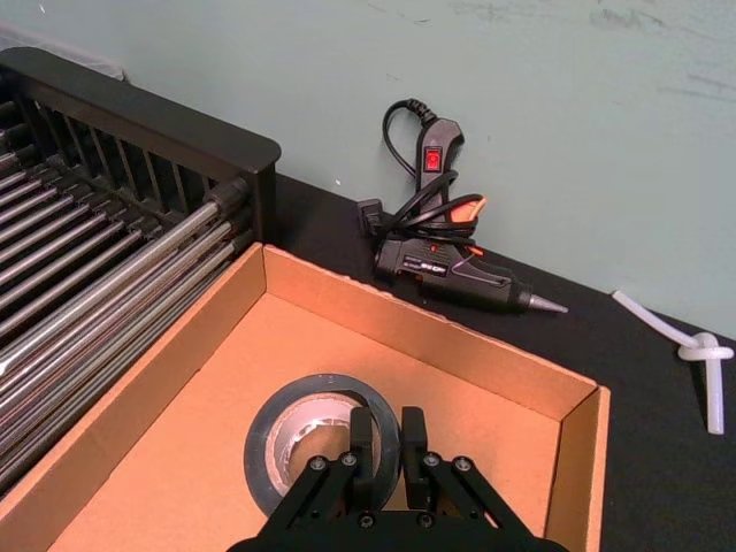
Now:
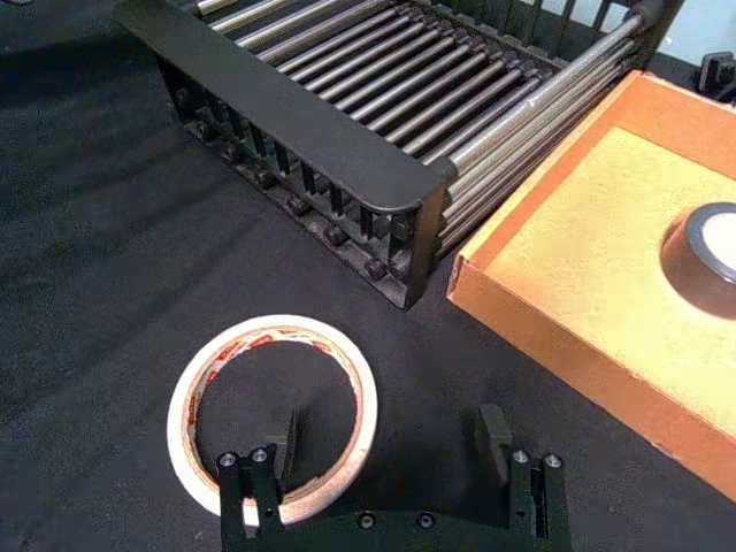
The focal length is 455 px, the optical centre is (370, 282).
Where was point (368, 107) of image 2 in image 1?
out of view
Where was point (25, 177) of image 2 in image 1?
out of view
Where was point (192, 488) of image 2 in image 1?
out of view
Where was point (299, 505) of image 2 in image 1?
out of view
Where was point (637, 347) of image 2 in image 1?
out of view
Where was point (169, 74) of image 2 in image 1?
out of view
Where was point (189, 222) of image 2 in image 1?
out of view
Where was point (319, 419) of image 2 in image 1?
out of view
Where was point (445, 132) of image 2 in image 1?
hidden
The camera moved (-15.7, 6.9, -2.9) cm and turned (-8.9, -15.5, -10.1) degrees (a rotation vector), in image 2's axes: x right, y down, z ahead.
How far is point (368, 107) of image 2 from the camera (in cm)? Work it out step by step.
Same point in image 1: out of view, so can't triangulate
Estimated depth ≈ 31.4 cm
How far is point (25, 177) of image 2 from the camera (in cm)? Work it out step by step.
Same point in image 1: out of view, so can't triangulate
Estimated depth ≈ 30.0 cm
